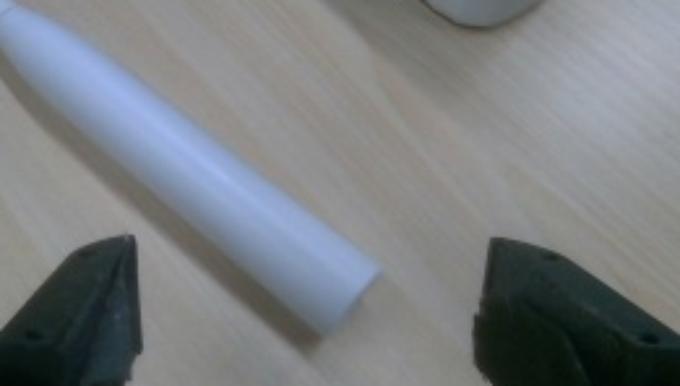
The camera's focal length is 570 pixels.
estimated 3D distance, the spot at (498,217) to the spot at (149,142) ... 12 centimetres
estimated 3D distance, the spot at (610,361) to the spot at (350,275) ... 9 centimetres
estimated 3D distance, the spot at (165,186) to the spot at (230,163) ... 2 centimetres
